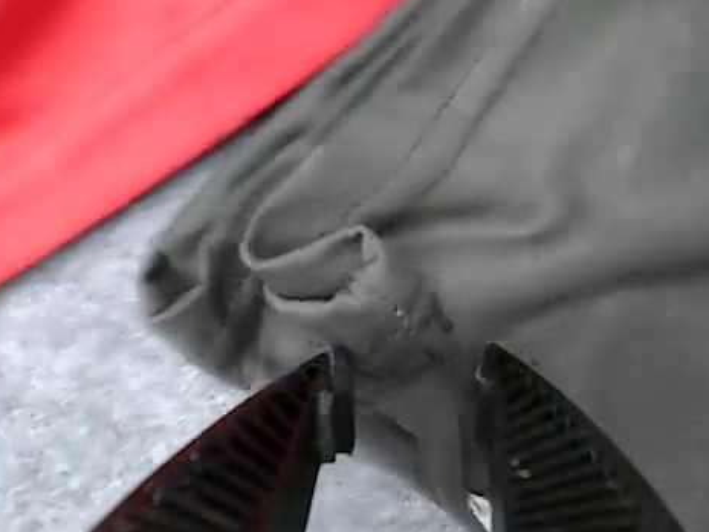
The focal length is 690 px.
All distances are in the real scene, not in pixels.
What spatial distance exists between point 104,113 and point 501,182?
72 mm

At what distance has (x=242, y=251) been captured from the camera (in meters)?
0.130

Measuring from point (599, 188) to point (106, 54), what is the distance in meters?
0.090

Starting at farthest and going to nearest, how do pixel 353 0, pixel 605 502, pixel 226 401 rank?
pixel 226 401 → pixel 353 0 → pixel 605 502

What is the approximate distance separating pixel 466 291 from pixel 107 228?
0.071 metres

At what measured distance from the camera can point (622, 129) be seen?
0.126m

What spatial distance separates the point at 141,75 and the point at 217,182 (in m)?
0.022

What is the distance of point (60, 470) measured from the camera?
0.496 feet

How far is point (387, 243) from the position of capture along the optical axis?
0.432 ft

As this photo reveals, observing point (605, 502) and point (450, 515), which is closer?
point (605, 502)

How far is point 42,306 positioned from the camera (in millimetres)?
141

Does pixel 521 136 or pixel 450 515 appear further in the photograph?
pixel 450 515

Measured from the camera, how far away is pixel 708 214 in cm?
12.9

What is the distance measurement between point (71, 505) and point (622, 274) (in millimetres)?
125

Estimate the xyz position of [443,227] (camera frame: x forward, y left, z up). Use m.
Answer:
(0.132, -0.017, 0.007)

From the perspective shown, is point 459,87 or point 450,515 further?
point 450,515

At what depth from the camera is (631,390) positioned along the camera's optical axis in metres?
0.143

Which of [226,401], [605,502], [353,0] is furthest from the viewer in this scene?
[226,401]

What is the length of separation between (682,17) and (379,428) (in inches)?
3.76

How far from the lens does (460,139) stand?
126mm

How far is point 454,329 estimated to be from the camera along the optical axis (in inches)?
5.42

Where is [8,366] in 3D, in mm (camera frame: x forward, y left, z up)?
(145, 70, -20)

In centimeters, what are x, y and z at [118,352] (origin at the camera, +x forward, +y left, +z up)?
(14.5, 4.8, -1.8)
